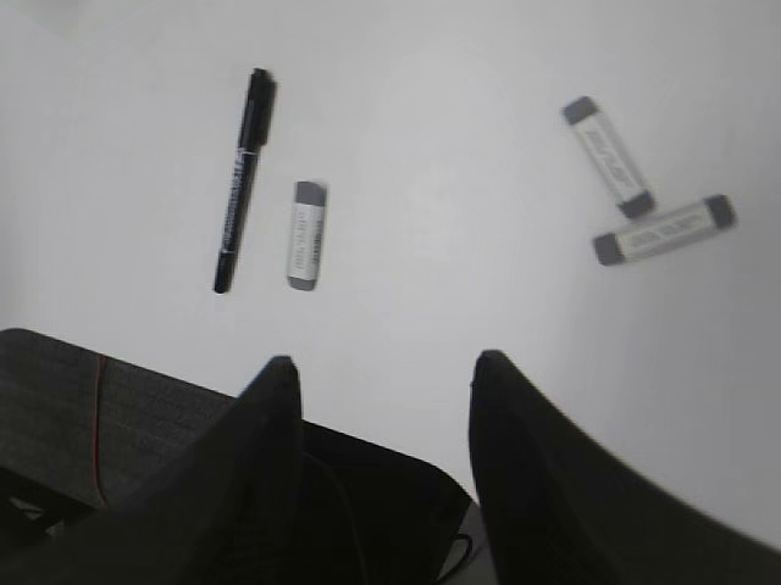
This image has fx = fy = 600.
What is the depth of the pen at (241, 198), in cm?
36.2
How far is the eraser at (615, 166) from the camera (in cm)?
30.2
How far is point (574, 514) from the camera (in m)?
0.07
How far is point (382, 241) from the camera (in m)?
0.35
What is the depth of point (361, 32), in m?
0.34
